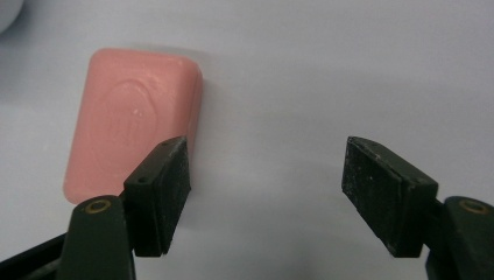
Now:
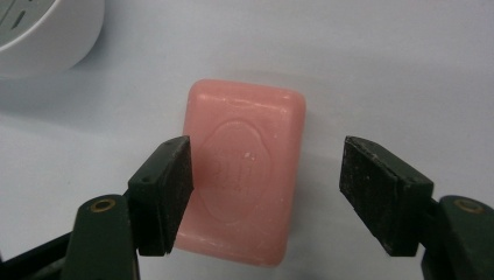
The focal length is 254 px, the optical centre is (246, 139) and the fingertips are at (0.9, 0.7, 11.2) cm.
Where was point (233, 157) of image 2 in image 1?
[124, 114]
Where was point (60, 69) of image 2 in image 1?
out of view
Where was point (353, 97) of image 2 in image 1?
[252, 70]
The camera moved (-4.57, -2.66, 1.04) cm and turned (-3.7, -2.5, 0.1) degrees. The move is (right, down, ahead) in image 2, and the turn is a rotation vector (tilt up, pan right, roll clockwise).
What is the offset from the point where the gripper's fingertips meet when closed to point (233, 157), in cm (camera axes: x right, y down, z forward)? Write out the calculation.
Match in image 1: (124, 114)
Lens distortion: small
Without the rotation = (124, 114) rotated by (3.7, 2.5, -0.1) degrees = (136, 98)
Parallax in x = 136 - 233 = -97 px
Pixels from centre = 136 - 246 = -110 px
Depth = (focal length · move right - pixels from centre · move ahead) / parallax = (254 · (-4.57) - (-110) · 1.04) / (-97) = (-1160.78 - (-114.4)) / (-97) = -1046.38 / (-97) = 10.8 cm
Right of the camera = (x - centre x) · depth / focal length = (233 - 246) · 10.8 / 254 = -0.6 cm
Down from the camera = (y - centre y) · depth / focal length = (157 - 139) · 10.8 / 254 = 0.8 cm
From the fingertips = (right, down, depth) - fingertips = (-0.6, 0.8, 10.8) - (0.9, 0.7, 11.2) = (-1.5, 0.1, -0.4) cm
Between the fingers? yes
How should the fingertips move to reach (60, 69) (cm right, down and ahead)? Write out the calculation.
Match in image 1: out of view, so can't triangulate
Depth by eye ≈ 12.6 cm
Right of the camera ≈ -9.4 cm
Down from the camera ≈ -3.5 cm
From the fingertips = (right, down, depth) - fingertips = (-9.4, -3.5, 12.6) - (0.9, 0.7, 11.2) = (-10.3, -4.2, 1.4) cm
Between the fingers? no
